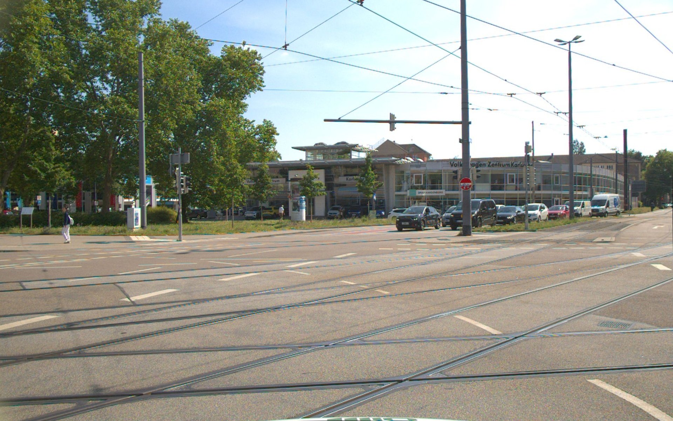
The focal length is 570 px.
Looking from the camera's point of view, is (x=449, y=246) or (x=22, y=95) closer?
(x=449, y=246)

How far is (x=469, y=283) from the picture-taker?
1136cm

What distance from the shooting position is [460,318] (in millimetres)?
7844

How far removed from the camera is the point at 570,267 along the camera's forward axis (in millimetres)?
13785

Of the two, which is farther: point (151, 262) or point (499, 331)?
point (151, 262)

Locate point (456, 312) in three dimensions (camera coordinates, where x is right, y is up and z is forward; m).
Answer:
(1.69, -1.48, 8.36)

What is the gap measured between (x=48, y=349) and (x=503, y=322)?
559 cm

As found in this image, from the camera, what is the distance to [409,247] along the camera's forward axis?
20875 millimetres

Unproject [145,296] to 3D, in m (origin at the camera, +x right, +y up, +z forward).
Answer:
(-3.48, -1.52, 10.03)

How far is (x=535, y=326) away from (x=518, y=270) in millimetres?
6379

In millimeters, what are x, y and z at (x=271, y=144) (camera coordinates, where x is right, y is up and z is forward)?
(-6903, 5859, 55764)

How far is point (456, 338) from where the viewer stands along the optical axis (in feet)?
22.1

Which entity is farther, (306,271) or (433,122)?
(433,122)

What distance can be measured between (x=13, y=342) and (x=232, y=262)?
9.38m

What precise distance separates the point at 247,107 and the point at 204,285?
53404mm

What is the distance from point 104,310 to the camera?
9.01 metres

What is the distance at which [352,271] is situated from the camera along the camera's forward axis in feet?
44.7

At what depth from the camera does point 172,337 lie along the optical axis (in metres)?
6.93

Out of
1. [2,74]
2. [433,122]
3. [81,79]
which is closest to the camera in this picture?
[433,122]

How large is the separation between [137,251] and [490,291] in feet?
51.8

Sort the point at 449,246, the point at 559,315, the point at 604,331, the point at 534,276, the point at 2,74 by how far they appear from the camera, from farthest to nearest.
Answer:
the point at 2,74 → the point at 449,246 → the point at 534,276 → the point at 559,315 → the point at 604,331

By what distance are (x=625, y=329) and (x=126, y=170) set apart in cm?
4193

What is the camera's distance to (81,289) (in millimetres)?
11343
